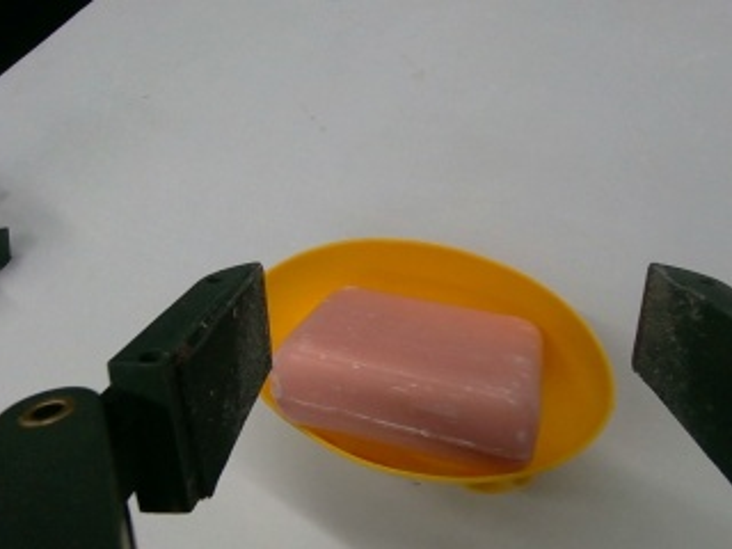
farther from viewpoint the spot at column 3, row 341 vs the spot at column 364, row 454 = spot at column 3, row 341
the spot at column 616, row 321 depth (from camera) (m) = 0.197
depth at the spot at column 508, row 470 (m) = 0.130
